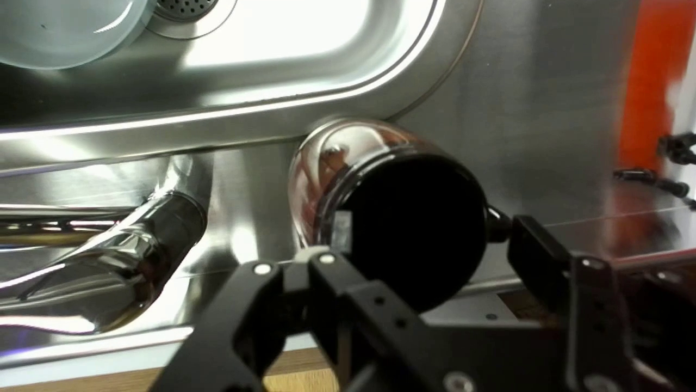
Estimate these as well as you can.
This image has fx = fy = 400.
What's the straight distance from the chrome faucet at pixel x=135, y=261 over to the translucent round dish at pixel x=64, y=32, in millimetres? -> 290 mm
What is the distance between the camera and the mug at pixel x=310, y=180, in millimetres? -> 193 mm
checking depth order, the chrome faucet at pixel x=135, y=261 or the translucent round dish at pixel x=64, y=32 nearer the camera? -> the chrome faucet
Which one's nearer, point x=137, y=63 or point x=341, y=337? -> point x=341, y=337
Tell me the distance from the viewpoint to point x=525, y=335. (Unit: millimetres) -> 92 mm
